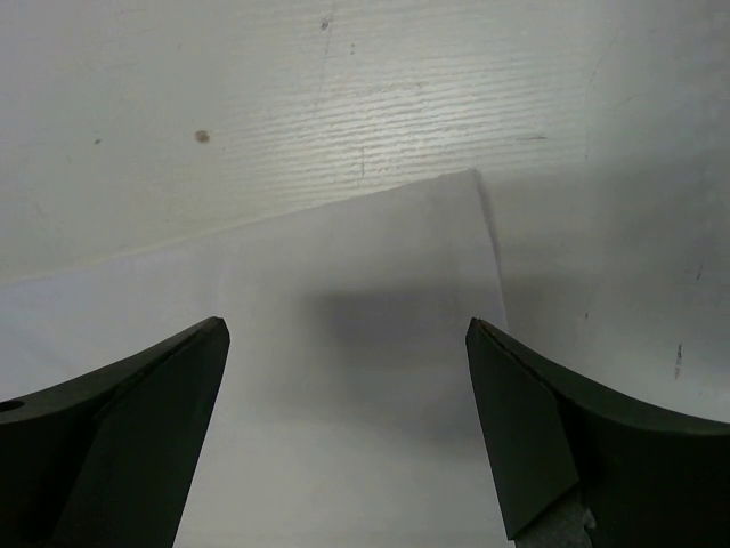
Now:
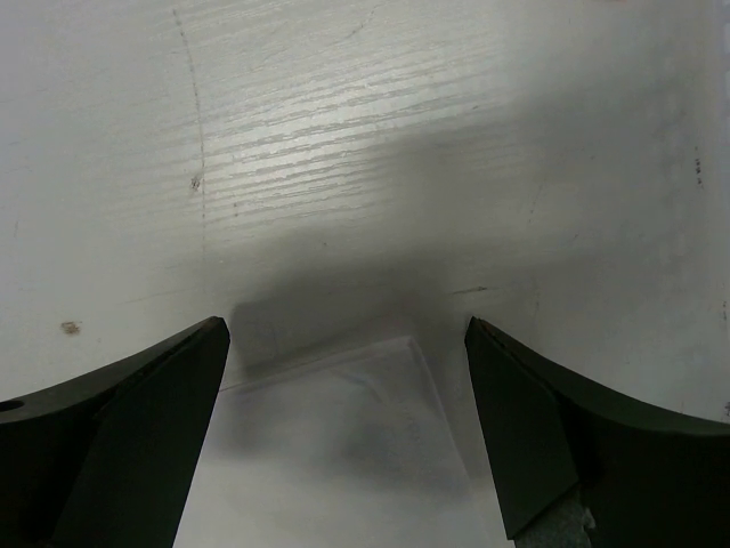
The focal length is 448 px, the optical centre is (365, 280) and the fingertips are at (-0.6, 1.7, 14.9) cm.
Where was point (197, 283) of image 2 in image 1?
[310, 109]
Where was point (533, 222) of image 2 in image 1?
[594, 82]
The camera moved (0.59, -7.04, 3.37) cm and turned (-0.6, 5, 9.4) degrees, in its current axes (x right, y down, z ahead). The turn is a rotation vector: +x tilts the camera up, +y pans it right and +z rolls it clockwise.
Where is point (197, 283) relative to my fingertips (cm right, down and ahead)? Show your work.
In image 1: (310, 109)
Lens distortion: small
Corrected for the turn = (310, 109) rotated by (0.6, -5, -9.4) degrees = (241, 115)
Disparity in y = 115 - 283 = -168 px
Pixels from centre = 115 - 280 = -165 px
Depth = (focal length * move down - pixels from centre * move ahead) / disparity = (448 * (-7.04) - (-165) * 3.37) / (-168) = (-3153.92 - (-556.05)) / (-168) = -2597.87 / (-168) = 15.5 cm
Right of the camera = (x - centre x) * depth / focal length = (197 - 365) * 15.5 / 448 = -5.8 cm
Down from the camera = (y - centre y) * depth / focal length = (283 - 280) * 15.5 / 448 = 0.1 cm
Offset = (right, down, depth) - fingertips = (-5.8, 0.1, 15.5) - (-0.6, 1.7, 14.9) = (-5.2, -1.6, 0.6) cm
Between the fingers? no
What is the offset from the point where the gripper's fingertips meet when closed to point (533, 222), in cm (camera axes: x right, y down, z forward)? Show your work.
In image 1: (594, 82)
Lens distortion: small
Corrected for the turn = (594, 82) rotated by (0.6, -5, -9.4) degrees = (514, 53)
Disparity in y = 53 - 222 = -169 px
Pixels from centre = 53 - 280 = -227 px
Depth = (focal length * move down - pixels from centre * move ahead) / disparity = (448 * (-7.04) - (-227) * 3.37) / (-169) = (-3153.92 - (-764.99)) / (-169) = -2388.93 / (-169) = 14.1 cm
Right of the camera = (x - centre x) * depth / focal length = (533 - 365) * 14.1 / 448 = 5.3 cm
Down from the camera = (y - centre y) * depth / focal length = (222 - 280) * 14.1 / 448 = -1.8 cm
Offset = (right, down, depth) - fingertips = (5.3, -1.8, 14.1) - (-0.6, 1.7, 14.9) = (5.9, -3.5, -0.8) cm
Between the fingers? no
